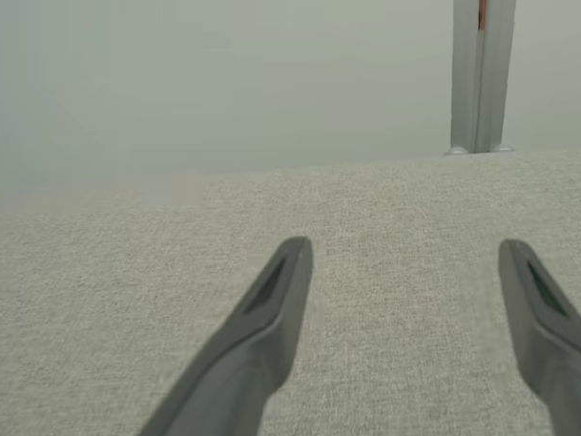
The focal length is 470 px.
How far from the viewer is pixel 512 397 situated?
164 millimetres

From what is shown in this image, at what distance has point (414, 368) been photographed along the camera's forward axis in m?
0.186

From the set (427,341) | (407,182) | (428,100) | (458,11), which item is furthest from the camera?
(428,100)

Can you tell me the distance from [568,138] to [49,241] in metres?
0.649

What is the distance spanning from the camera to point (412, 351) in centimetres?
19.2

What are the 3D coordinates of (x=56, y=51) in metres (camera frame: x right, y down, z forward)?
(-0.294, -0.213, 0.665)

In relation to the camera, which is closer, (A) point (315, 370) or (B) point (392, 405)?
(B) point (392, 405)

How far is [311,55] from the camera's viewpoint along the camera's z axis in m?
0.621

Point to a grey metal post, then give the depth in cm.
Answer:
(483,25), 57.2 cm

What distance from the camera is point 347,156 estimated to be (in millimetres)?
691

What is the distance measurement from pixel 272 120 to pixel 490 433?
573 mm

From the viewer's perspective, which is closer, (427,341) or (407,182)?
(427,341)

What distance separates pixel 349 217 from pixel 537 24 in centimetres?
45.9

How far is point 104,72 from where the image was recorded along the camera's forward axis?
673 mm

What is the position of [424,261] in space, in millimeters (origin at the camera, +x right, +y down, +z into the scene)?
(71, 23, 241)

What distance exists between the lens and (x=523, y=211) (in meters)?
0.266

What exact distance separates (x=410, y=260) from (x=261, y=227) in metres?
0.100

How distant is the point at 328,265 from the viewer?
25.3 centimetres
